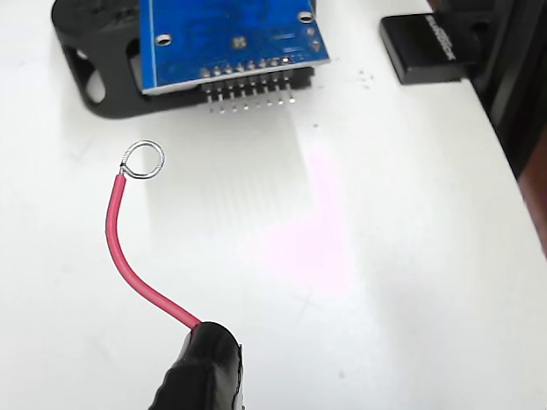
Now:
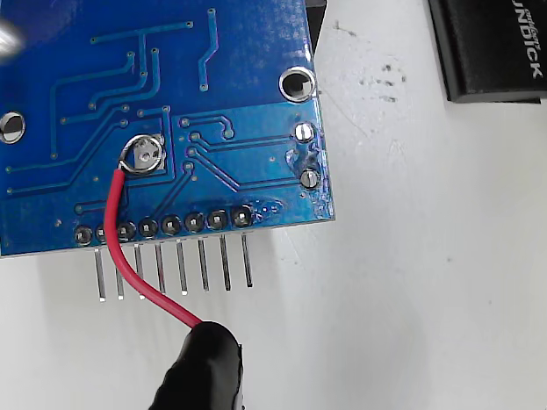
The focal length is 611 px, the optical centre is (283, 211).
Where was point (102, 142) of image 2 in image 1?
[214, 41]
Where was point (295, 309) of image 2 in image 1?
[320, 196]
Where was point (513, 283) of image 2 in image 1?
[463, 175]
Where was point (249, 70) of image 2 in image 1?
[284, 14]
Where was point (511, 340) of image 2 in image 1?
[471, 209]
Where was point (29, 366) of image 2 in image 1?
[132, 251]
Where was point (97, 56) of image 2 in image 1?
[209, 12]
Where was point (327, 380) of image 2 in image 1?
[347, 237]
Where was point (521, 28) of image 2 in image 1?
[438, 38]
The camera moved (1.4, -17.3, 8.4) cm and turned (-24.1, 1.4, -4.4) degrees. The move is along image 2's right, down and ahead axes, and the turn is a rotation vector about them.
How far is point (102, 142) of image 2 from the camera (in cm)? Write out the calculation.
Same point in image 1: (214, 41)
Lens distortion: too large to triangulate
Depth by eye ≈ 13.4 cm
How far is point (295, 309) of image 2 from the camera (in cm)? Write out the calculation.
Same point in image 1: (320, 196)
Lens distortion: small
Corrected for the turn = (320, 196) rotated by (24.1, -1.4, 4.4) degrees = (320, -77)
Shift in y = -77 - 309 = -386 px
Pixels from centre = -77 - 211 = -288 px
Depth = (focal length * move down - pixels from centre * move ahead) / shift = (611 * (-17.3) - (-288) * 8.4) / (-386) = (-10570.3 - (-2419.2)) / (-386) = -8151.1 / (-386) = 21.1 cm
